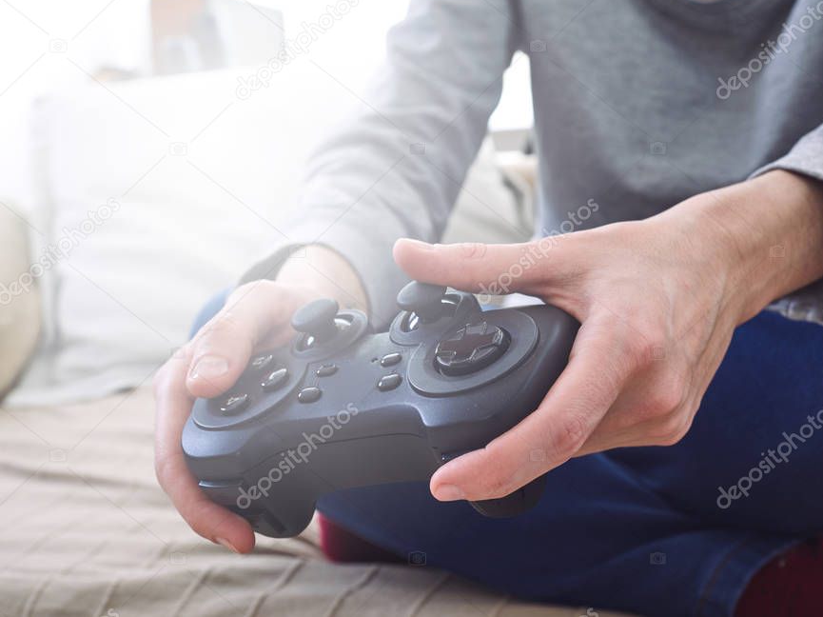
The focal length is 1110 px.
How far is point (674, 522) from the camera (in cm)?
46.1
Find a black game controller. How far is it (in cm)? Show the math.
Location: (375, 405)
Opposite edges: (191, 466), (577, 331)
Span in the image = √((577 - 191)² + (466 - 331)²) = 409 px
Real span ≈ 14.0 cm
Distance = focal length × real span / span in the image = 1110 × 14.0 / 409 = 38.0 cm
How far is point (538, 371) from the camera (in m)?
0.353
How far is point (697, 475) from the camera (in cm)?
45.5
